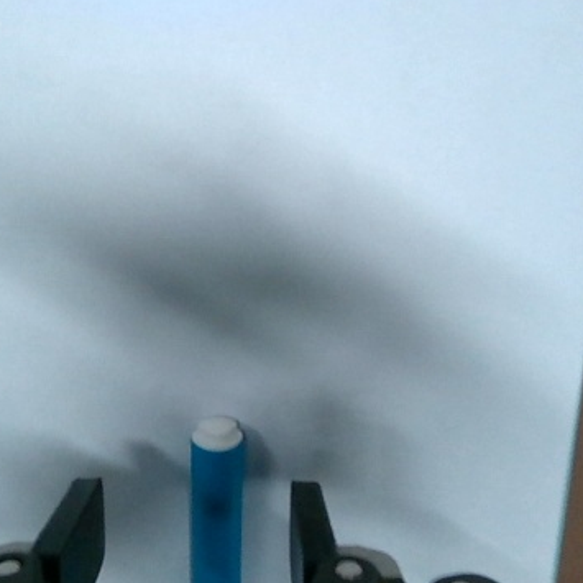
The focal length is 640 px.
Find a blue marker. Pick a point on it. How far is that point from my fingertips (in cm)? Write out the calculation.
Where the fingertips would meet: pixel (200, 518), depth ≈ 16.4 cm
Blue marker: pixel (215, 531), depth ≈ 19.0 cm
Forward = object depth − fingertip depth = 19.0 − 16.4 = 2.6 cm
Right of the fingertips ≈ 0.3 cm
Down from the fingertips ≈ 1.3 cm
Distance = √(forward² + right² + down²) = √(2.6² + 0.3² + 1.3²) = 2.9 cm
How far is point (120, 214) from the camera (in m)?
0.18
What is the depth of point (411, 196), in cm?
18.1
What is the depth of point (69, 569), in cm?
12.9
